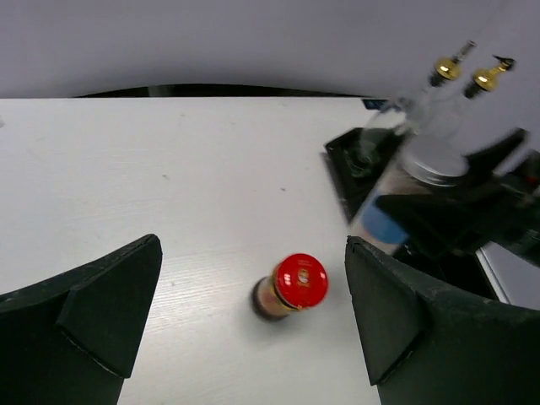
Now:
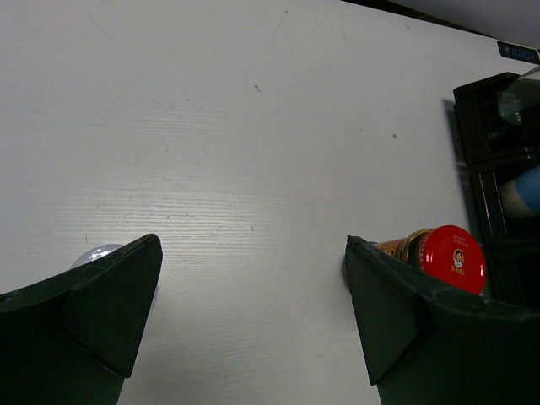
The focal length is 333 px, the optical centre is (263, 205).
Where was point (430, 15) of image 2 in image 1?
[305, 90]
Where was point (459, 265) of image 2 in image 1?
[305, 280]
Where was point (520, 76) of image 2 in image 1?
[364, 128]
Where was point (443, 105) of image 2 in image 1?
[322, 156]
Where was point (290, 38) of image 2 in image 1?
[188, 134]
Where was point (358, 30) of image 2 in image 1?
[243, 116]
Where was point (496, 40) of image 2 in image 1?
[361, 99]
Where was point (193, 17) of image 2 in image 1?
[110, 135]
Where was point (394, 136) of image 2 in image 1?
[283, 190]
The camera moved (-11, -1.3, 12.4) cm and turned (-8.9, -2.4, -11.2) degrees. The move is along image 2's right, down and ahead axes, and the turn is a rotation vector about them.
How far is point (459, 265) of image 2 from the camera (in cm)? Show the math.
In image 1: (305, 280)
Lens distortion: small
With the camera's turn undone = (305, 280) rotated by (8.9, 2.4, 11.2) degrees = (308, 236)
Disparity in x = 308 − 459 = -151 px
Pixels from centre = 308 − 263 = 45 px
Depth = (focal length × move right − pixels from centre × move ahead) / disparity = (333 × (-11) − 45 × 12.4) / (-151) = (-3663 − 558) / (-151) = -4221 / (-151) = 28.0 cm
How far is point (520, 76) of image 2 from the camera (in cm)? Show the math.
In image 1: (364, 128)
Lens distortion: small
With the camera's turn undone = (364, 128) rotated by (8.9, 2.4, 11.2) degrees = (404, 94)
Disparity in x = 404 − 520 = -116 px
Pixels from centre = 404 − 263 = 141 px
Depth = (focal length × move right − pixels from centre × move ahead) / disparity = (333 × (-11) − 141 × 12.4) / (-116) = (-3663 − 1748.4) / (-116) = -5411.4 / (-116) = 46.6 cm
